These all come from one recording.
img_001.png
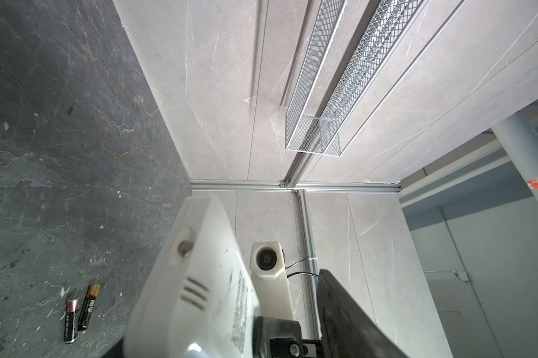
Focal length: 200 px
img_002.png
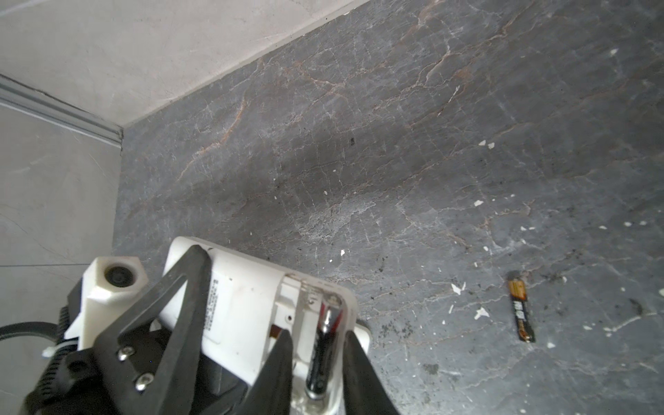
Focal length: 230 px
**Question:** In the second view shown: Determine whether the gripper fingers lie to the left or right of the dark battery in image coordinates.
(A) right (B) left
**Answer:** (B)

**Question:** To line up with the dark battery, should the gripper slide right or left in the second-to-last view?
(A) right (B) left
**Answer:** (B)

